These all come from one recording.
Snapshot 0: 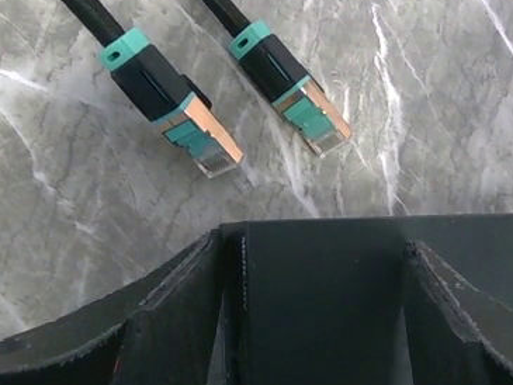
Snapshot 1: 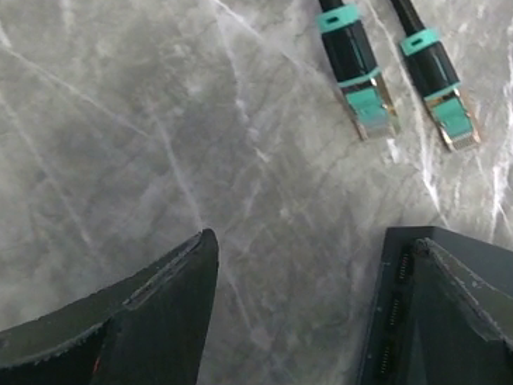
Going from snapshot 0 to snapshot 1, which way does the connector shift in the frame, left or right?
right
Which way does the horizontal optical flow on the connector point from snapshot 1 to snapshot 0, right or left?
left
